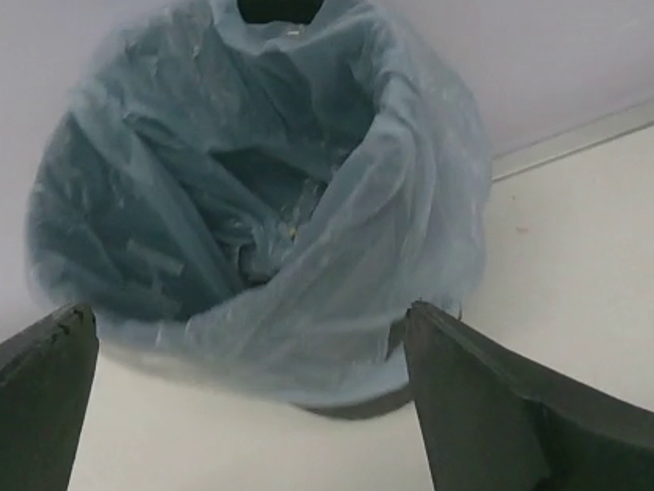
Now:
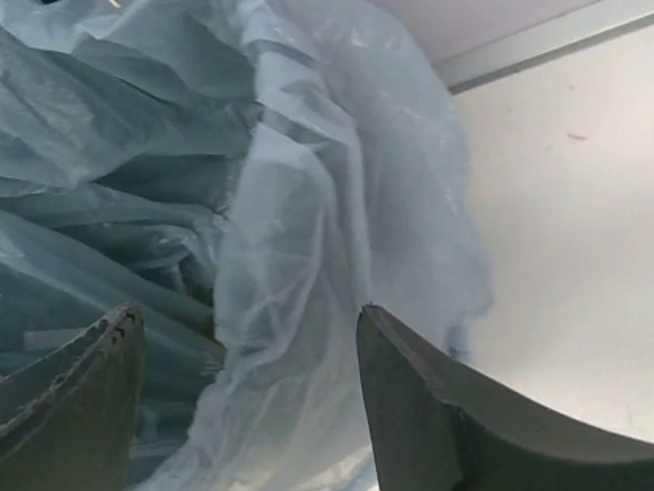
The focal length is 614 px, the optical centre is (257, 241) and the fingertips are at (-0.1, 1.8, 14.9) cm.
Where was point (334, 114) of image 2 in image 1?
[423, 126]
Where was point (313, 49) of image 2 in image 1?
[419, 89]
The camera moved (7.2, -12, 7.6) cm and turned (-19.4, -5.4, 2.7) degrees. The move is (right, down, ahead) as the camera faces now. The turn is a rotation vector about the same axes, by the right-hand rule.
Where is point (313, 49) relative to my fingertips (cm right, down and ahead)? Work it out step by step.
Match in image 1: (419, 89)
Lens distortion: small
Without the rotation = (419, 89) rotated by (19.4, 5.4, -2.7) degrees = (502, -184)
Disparity in y = -184 - 49 = -233 px
Pixels from centre = -184 - 241 = -425 px
Depth = (focal length * move down - pixels from centre * move ahead) / disparity = (614 * (-12) - (-425) * 7.6) / (-233) = (-7368 - (-3230)) / (-233) = -4138 / (-233) = 17.8 cm
Right of the camera = (x - centre x) * depth / focal length = (313 - 257) * 17.8 / 614 = 1.6 cm
Down from the camera = (y - centre y) * depth / focal length = (49 - 241) * 17.8 / 614 = -5.6 cm
From the fingertips = (right, down, depth) - fingertips = (1.6, -5.6, 17.8) - (-0.1, 1.8, 14.9) = (1.7, -7.4, 2.9) cm
Between the fingers? no
